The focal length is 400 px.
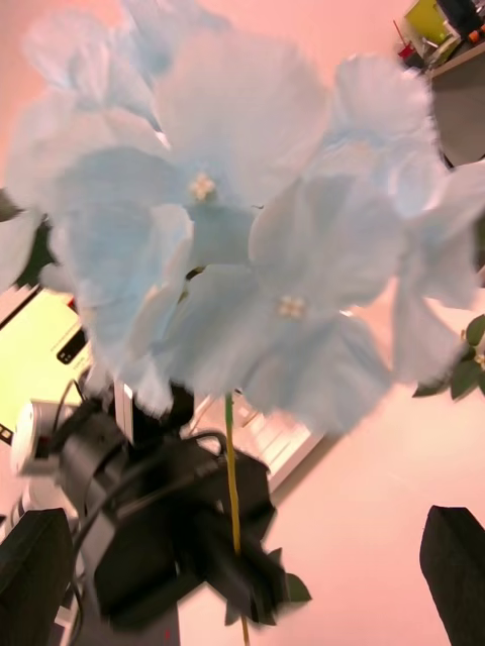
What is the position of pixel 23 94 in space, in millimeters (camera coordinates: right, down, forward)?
(-994, -1073, 1827)

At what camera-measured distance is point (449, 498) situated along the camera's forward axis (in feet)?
1.448

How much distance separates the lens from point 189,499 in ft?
0.679

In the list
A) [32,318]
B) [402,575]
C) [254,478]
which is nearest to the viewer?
[254,478]

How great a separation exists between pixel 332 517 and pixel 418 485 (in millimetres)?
133

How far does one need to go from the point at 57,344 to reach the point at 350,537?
4.964 ft

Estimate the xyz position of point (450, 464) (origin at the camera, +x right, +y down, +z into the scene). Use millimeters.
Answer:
(252, 166, 466)

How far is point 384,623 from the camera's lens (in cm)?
40.7

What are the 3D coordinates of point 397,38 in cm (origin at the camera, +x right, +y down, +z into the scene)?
(83.0, -148.3, 203.5)

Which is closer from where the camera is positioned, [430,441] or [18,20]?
[430,441]

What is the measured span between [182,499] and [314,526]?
431mm

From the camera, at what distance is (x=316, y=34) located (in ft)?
6.438

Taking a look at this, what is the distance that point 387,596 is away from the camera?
0.422m

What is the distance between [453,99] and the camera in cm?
218.9

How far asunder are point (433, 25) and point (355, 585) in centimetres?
231.7

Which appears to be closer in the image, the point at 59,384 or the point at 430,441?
the point at 430,441

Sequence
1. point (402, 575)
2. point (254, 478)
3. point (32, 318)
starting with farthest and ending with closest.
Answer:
point (32, 318) > point (402, 575) > point (254, 478)

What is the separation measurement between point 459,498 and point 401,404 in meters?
0.173

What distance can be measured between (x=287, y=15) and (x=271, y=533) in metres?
2.259

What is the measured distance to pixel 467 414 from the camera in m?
0.494

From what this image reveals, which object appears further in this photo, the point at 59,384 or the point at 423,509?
the point at 59,384

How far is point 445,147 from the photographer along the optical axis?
229.1cm

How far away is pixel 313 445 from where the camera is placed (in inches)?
25.67
